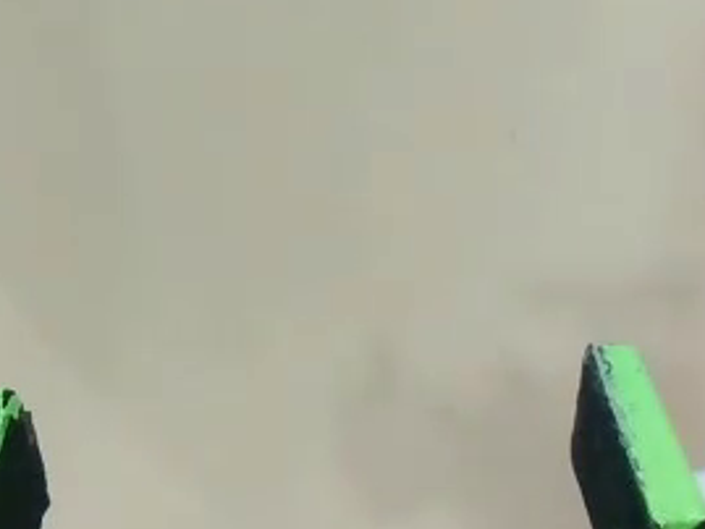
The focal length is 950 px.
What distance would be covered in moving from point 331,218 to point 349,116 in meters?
0.052

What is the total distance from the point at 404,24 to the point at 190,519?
270 millimetres

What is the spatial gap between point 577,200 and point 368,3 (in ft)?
0.476

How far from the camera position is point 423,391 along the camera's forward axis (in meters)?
0.449

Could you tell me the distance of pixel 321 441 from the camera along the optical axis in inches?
17.86

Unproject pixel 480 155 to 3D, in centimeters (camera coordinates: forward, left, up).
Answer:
(45.7, -6.3, 5.2)

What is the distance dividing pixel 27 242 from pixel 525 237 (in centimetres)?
25.9

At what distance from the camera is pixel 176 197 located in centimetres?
47.8

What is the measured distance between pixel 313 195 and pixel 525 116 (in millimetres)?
111

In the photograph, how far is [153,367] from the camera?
47.0cm

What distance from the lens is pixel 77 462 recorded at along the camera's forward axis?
1.547ft

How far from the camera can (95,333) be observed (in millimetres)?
477

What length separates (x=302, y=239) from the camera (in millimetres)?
466

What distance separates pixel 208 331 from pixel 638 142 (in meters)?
0.230

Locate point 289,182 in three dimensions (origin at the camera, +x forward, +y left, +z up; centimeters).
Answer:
(47.0, 3.1, 4.1)

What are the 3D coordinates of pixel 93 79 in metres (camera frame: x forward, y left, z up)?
(0.493, 0.139, 0.099)

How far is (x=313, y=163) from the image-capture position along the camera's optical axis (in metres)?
0.469

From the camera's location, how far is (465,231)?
454mm
